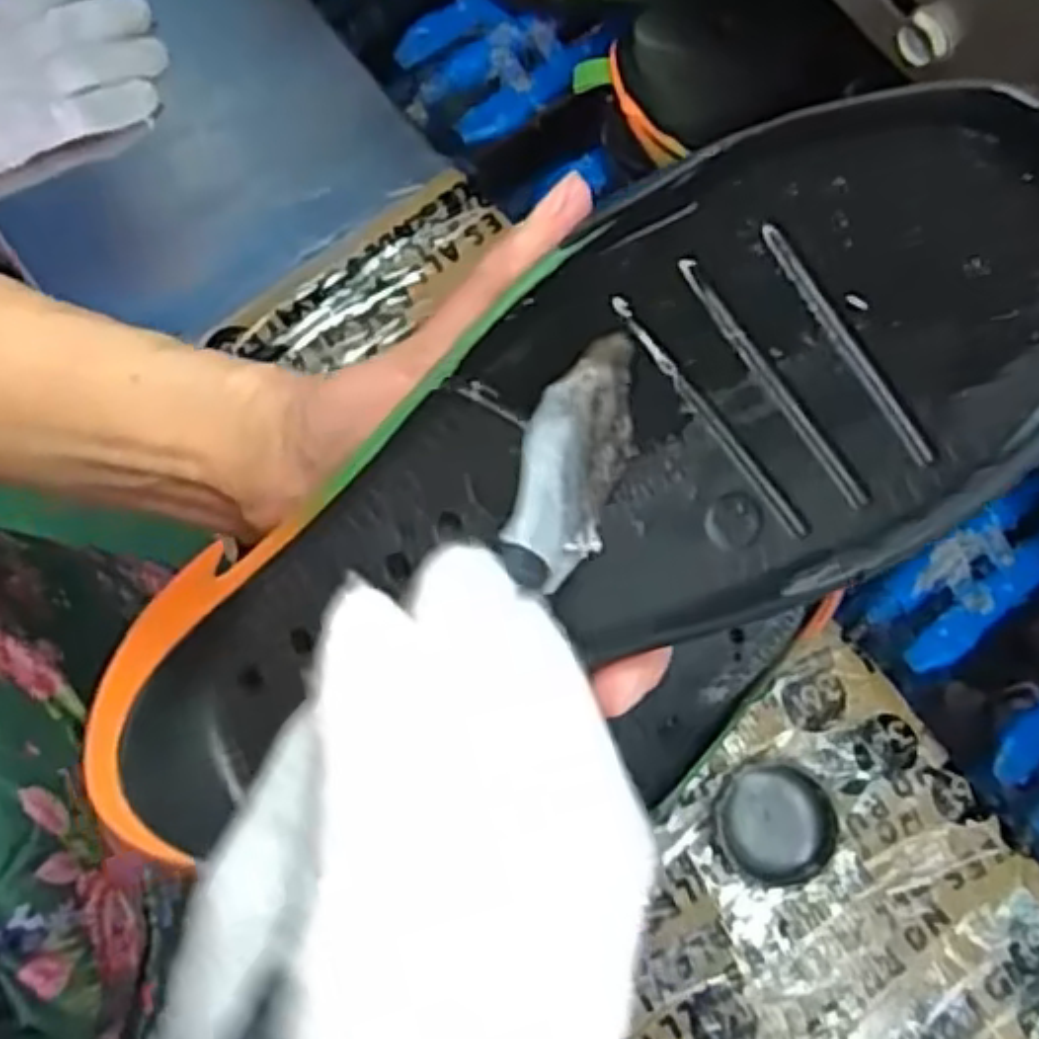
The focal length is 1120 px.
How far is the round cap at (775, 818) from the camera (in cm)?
56.9
